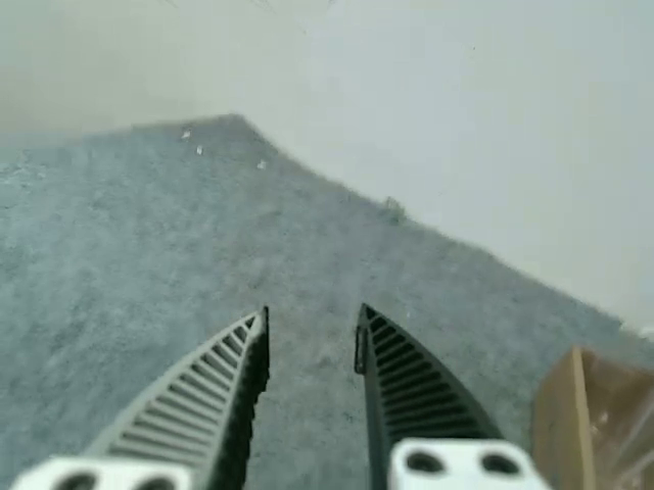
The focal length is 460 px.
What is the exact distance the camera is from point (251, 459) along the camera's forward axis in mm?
202

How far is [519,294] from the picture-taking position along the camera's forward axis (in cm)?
38.4

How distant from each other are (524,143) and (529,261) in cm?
11.8

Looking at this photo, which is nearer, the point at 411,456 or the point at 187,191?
the point at 411,456

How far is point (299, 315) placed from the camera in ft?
0.894

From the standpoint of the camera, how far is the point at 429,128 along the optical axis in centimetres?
46.8

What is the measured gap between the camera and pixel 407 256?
0.342 meters

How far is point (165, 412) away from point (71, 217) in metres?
0.261

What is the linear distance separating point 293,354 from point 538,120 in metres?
0.311

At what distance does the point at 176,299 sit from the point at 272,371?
0.238 ft

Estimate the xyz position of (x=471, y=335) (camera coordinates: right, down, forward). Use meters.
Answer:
(0.094, 0.055, 0.300)

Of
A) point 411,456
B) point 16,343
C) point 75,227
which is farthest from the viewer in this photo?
point 75,227

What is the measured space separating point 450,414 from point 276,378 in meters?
0.159

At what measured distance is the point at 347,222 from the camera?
361mm

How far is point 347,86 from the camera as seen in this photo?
1.645ft

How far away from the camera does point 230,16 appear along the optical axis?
54.8 centimetres

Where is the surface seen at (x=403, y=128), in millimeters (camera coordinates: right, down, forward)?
(81, -128, 484)

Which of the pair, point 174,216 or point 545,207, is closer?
point 174,216

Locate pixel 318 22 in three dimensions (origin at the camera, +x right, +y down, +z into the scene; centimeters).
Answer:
(-0.8, -24.1, 49.2)

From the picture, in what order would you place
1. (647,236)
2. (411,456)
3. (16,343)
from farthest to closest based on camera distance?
(647,236)
(16,343)
(411,456)

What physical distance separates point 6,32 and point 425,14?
2.443 feet

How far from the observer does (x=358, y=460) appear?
0.210 meters

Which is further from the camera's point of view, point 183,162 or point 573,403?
point 183,162
